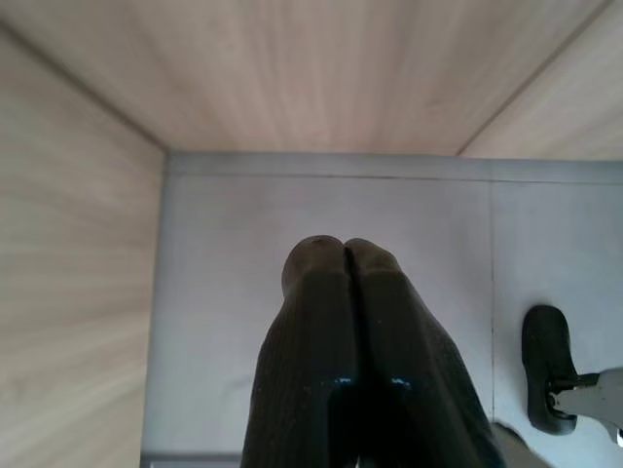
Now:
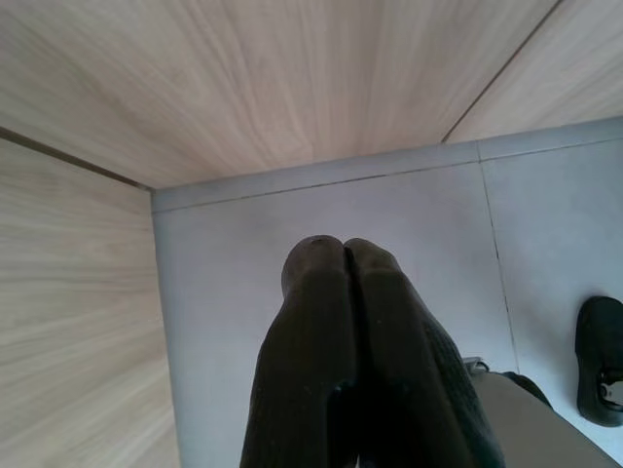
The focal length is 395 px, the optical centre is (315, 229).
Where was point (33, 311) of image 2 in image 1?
[33, 233]
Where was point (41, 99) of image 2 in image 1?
[82, 25]
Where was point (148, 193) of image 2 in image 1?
[162, 153]
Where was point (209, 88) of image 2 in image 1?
[244, 46]
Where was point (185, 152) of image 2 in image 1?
[207, 113]
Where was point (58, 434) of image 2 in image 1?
[34, 357]
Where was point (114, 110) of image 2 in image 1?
[148, 51]
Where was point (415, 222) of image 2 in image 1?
[416, 229]
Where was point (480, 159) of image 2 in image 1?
[491, 179]
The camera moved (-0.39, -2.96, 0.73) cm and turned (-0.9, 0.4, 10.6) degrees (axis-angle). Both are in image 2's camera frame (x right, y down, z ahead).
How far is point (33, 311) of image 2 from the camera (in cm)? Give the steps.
In image 1: (33, 233)
Lens distortion: small
Without the rotation = (33, 233) rotated by (0.9, -0.4, -10.6) degrees = (34, 279)
Disparity in y = 279 - 311 = -32 px
Pixels from centre = 279 - 229 = 50 px
Depth = (focal length * move down - pixels from centre * move ahead) / disparity = (395 * (-2.96) - 50 * 0.73) / (-32) = (-1169.2 - 36.5) / (-32) = -1205.7 / (-32) = 37.7 cm
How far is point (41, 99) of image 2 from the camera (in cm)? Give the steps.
In image 1: (82, 25)
Lens distortion: small
Without the rotation = (82, 25) rotated by (0.9, -0.4, -10.6) degrees = (42, 64)
Disparity in y = 64 - 99 = -35 px
Pixels from centre = 64 - 229 = -165 px
Depth = (focal length * move down - pixels from centre * move ahead) / disparity = (395 * (-2.96) - (-165) * 0.73) / (-35) = (-1169.2 - (-120.45)) / (-35) = -1048.75 / (-35) = 30.0 cm
